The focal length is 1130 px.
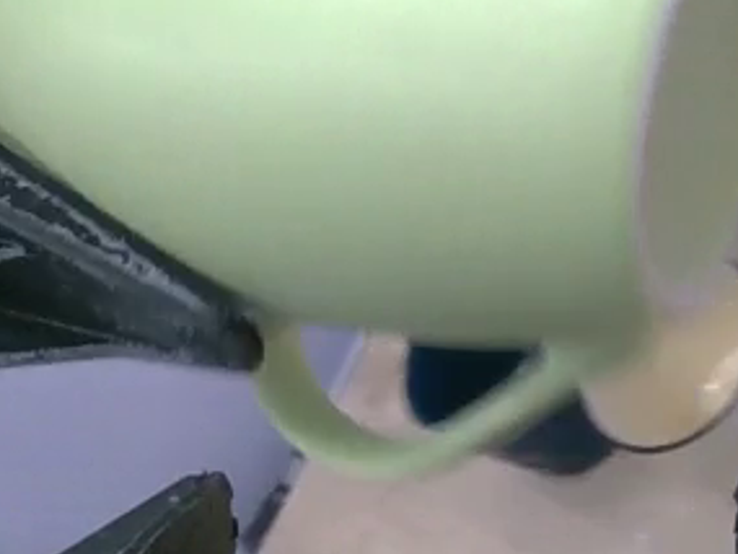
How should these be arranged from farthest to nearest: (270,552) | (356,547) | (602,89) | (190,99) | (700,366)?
(270,552)
(356,547)
(700,366)
(190,99)
(602,89)

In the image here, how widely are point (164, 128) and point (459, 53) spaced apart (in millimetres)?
43

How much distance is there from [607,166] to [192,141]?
5.6cm

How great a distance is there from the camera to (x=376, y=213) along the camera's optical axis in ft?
0.48

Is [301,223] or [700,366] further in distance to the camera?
[700,366]

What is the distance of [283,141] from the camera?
0.15 meters

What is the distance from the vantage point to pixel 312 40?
143 millimetres

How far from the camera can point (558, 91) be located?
13.1cm

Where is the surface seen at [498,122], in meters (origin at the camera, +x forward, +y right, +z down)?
(0.135, 0.016, -0.018)

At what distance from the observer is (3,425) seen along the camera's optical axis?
28.25 inches

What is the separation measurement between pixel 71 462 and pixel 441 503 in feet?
0.84

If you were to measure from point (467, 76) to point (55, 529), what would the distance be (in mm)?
675

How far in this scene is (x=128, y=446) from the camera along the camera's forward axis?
2.492 feet

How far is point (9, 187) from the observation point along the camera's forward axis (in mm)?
165

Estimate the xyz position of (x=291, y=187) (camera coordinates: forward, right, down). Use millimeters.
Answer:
(151, -10, -11)

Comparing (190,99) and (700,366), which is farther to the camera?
(700,366)

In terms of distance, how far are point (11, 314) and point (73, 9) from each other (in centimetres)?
5.9

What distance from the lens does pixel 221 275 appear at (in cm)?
16.5

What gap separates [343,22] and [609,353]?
0.06 m

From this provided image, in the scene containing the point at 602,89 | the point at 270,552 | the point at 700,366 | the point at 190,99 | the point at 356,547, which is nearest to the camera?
the point at 602,89

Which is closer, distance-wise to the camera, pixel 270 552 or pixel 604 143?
pixel 604 143

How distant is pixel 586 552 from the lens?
53.5cm

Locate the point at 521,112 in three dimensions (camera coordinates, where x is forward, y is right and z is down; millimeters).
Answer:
(133, 18, -19)
